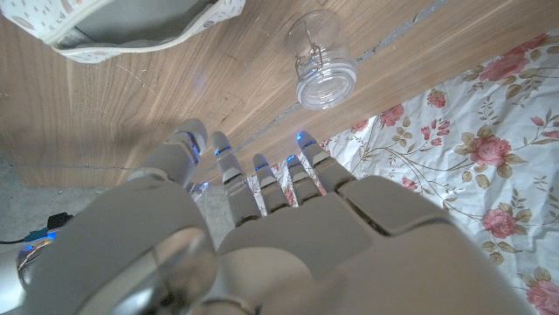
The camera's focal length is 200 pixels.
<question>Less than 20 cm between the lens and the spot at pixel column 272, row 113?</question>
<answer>nope</answer>
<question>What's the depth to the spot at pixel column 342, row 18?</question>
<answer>25.7 cm</answer>
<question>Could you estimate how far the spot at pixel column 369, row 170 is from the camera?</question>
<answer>56.3 cm</answer>
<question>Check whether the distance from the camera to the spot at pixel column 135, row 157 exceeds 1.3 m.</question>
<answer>nope</answer>
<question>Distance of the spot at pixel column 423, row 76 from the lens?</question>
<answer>41.4 cm</answer>
